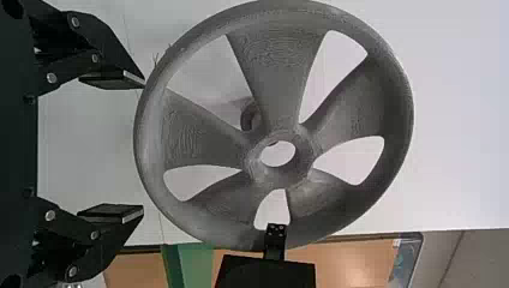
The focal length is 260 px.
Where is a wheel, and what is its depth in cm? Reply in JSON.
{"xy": [276, 66], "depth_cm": 23.1}
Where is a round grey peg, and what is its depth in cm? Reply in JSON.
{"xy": [249, 115], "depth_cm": 35.4}
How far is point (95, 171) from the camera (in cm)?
45.7
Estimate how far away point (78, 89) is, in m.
0.40
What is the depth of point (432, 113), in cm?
45.5
